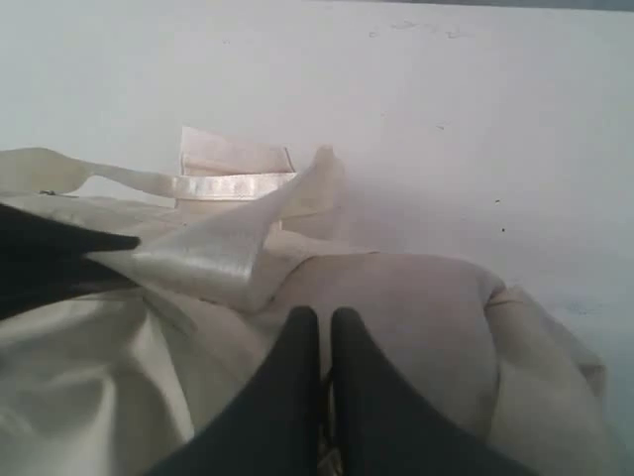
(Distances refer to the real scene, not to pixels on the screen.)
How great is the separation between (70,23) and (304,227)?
395mm

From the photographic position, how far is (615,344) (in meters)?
0.290

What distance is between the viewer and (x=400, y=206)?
1.191 feet

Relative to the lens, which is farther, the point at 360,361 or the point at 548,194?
the point at 548,194

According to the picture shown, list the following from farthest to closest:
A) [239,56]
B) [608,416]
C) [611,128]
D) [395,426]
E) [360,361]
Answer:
[239,56]
[611,128]
[608,416]
[360,361]
[395,426]

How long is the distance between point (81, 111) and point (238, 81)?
0.522ft

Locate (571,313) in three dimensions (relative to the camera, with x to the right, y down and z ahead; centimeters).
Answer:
(15.7, 5.9, 30.3)

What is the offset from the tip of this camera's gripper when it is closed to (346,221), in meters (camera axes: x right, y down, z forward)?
(0.022, -0.030, 0.247)

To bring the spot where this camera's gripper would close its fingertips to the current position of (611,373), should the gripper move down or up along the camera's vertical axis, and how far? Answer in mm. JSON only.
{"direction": "down", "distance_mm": 56}

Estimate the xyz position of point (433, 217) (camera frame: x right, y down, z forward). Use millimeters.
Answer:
(85, 0, 353)

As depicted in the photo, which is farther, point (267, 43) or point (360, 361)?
point (267, 43)

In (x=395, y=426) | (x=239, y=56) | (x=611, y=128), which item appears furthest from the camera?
(x=239, y=56)

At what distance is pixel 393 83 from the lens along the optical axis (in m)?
0.417

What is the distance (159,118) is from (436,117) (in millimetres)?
248

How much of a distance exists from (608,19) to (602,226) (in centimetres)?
18.7

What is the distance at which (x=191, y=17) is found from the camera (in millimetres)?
506

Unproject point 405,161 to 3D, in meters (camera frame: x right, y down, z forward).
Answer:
(0.070, -0.044, 0.379)

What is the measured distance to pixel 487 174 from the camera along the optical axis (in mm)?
359

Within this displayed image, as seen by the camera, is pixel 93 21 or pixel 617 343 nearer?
pixel 617 343

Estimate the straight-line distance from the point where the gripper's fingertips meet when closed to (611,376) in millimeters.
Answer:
241

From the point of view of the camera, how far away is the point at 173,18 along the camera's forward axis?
51.2 cm

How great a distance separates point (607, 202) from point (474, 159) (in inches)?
3.61

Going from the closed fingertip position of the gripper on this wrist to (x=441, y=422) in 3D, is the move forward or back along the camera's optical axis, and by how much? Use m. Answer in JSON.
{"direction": "back", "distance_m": 0.049}

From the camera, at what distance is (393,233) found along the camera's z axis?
13.95 inches

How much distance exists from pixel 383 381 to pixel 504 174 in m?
0.305

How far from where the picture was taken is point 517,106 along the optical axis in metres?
0.378

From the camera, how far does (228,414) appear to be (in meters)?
0.075
